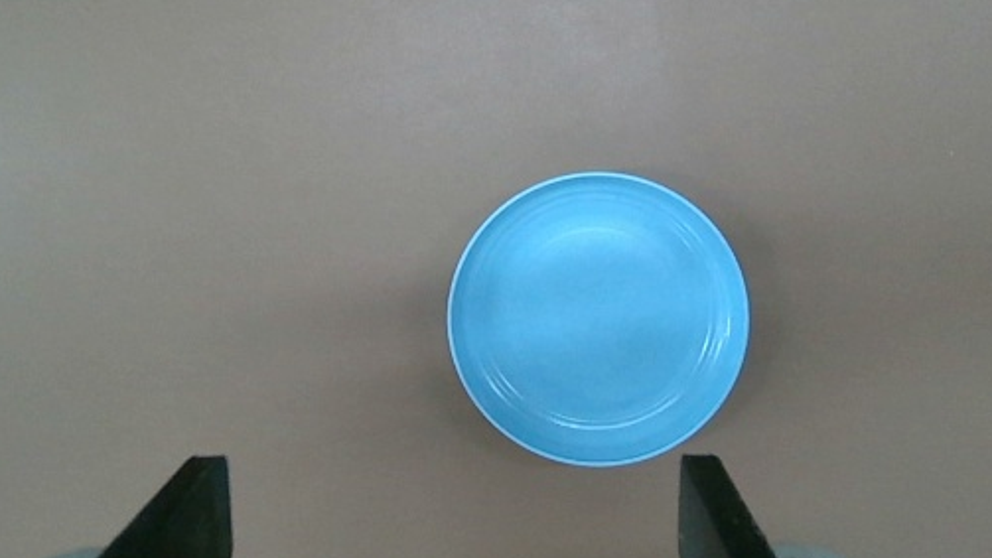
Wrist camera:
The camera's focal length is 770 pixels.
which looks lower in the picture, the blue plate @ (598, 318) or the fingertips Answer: The fingertips.
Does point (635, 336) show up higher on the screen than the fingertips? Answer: Yes.
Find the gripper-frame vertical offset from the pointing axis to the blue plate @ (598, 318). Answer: Down by 6.0 centimetres.
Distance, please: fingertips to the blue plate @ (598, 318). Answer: About 36.5 centimetres.
